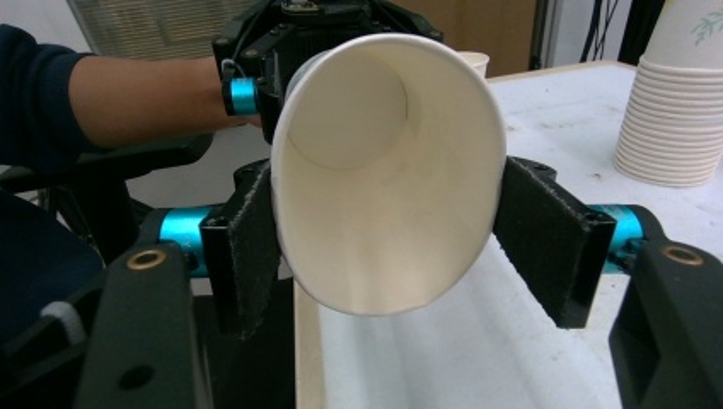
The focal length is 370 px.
Q: What's the z-distance of the surface at (464,300) from the camera? A rough figure will do. Tell me briefly.
A: About 23 cm from the camera.
Q: At what distance from the camera does the surface at (222,220) appear? A rough figure will do. Tell me briefly.
A: It's roughly 7 cm from the lens.
Q: What's the depth of the surface at (72,94) in this frame? A rough figure will do. Tell me briefly.
A: About 33 cm from the camera.
Q: how far away is the surface at (181,167) from the camera in this shot
A rough figure will do. Tell me briefly.
A: Looks like 205 cm.
Q: If you measured straight from the surface at (222,220) to the surface at (464,300) with a ruler, what would you get? A rough figure will do. Tell me briefly.
A: About 19 cm, straight-line.
